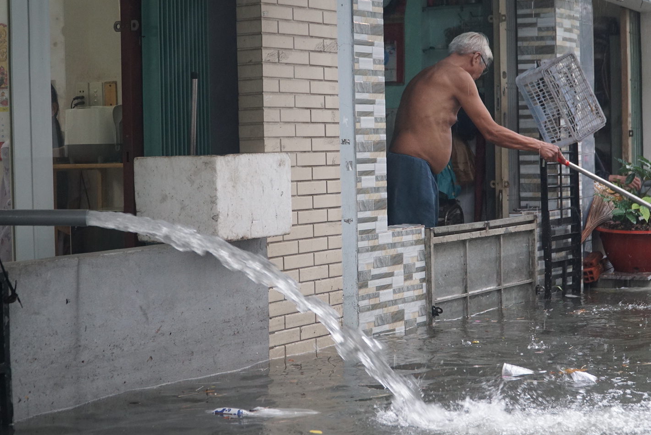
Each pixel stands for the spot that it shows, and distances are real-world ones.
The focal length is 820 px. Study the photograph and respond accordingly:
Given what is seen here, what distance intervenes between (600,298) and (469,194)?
1.75 m

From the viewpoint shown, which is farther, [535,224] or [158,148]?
[535,224]

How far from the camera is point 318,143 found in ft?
19.8

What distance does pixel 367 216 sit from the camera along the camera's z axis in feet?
21.1

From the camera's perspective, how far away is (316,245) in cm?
599

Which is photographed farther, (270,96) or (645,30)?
(645,30)

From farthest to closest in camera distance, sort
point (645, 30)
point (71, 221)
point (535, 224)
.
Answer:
point (645, 30) > point (535, 224) > point (71, 221)

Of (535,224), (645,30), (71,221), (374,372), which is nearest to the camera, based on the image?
(71,221)

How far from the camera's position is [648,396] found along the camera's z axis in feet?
15.1

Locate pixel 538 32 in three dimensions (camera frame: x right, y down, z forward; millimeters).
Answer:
(2186, -1903, 8460)

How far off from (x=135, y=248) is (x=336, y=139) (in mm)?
1953

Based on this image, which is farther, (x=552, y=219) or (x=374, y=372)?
(x=552, y=219)

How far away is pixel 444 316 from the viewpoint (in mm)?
7198

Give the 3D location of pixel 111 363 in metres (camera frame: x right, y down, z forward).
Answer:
(-1.23, 0.84, 4.72)

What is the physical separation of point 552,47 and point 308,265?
159 inches

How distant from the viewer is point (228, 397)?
15.5 feet

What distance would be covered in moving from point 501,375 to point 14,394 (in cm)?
288

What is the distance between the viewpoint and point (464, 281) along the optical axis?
7.38 m

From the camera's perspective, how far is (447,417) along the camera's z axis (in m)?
4.27

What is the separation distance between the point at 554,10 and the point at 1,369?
6.47 meters

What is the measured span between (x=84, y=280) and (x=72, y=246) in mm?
843

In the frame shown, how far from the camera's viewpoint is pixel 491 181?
8.64m

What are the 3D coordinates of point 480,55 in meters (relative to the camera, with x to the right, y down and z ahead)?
(1.42, -1.48, 7.53)
